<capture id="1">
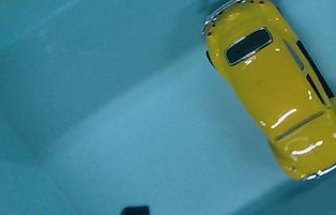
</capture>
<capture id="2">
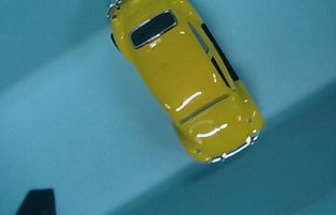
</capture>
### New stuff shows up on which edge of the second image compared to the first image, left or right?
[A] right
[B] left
A

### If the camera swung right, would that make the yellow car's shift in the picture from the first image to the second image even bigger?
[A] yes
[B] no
A

